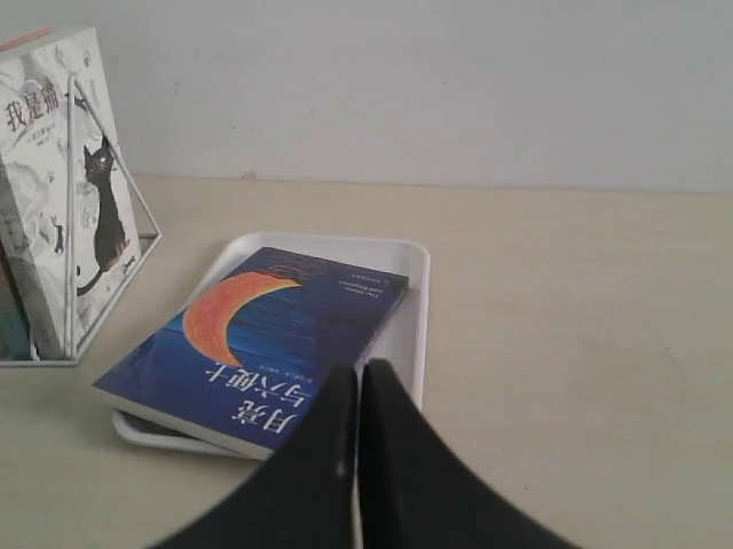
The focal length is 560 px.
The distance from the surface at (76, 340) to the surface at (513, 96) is 18.9 in.
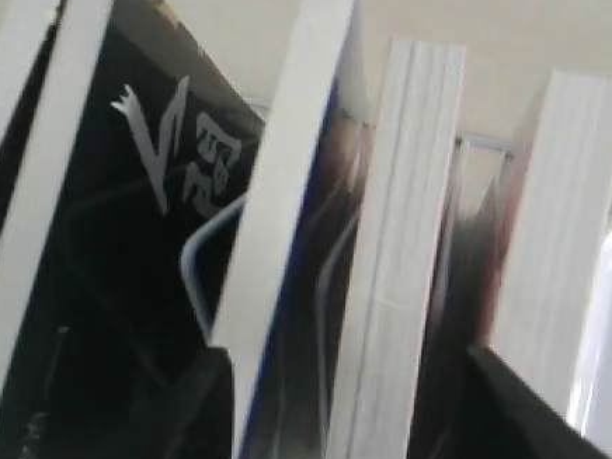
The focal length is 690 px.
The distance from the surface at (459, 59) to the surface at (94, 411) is 5.1 in.
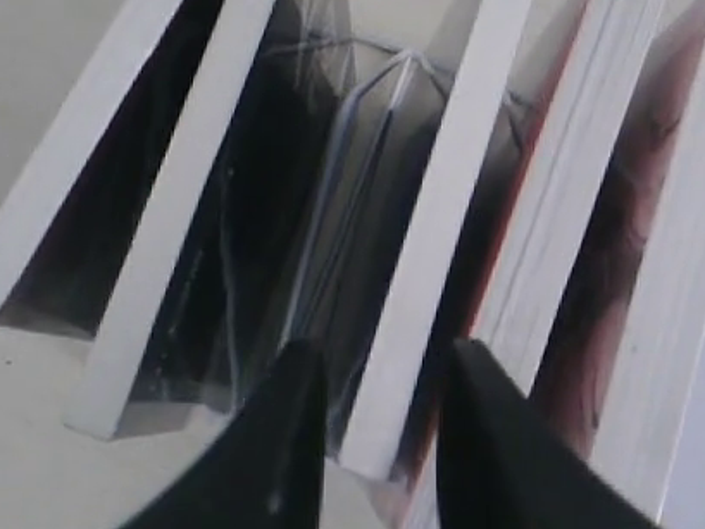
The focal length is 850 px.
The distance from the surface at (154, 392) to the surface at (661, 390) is 4.3 in.
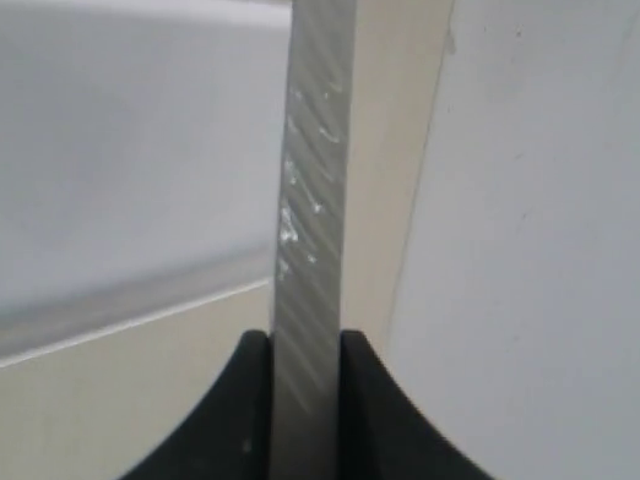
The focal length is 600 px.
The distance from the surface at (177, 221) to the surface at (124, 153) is 2.3 in.
